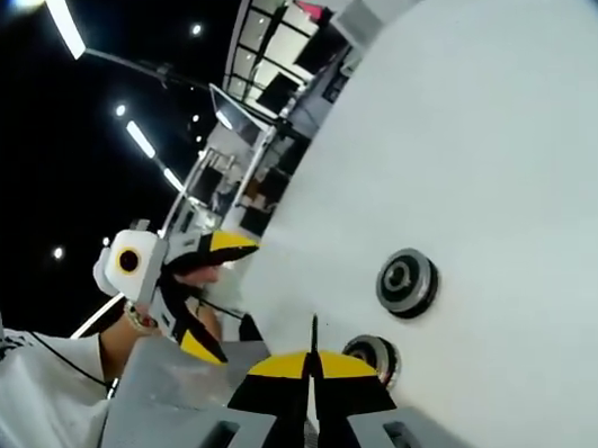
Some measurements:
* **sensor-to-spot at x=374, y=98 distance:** 398 millimeters
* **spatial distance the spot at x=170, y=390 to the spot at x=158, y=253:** 161 millimeters
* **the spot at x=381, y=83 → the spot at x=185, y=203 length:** 5225 millimeters
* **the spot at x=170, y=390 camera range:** 195 millimeters
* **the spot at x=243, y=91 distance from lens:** 4144 millimeters
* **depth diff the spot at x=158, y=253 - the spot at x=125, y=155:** -2598 millimeters
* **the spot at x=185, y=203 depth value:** 4875 millimeters
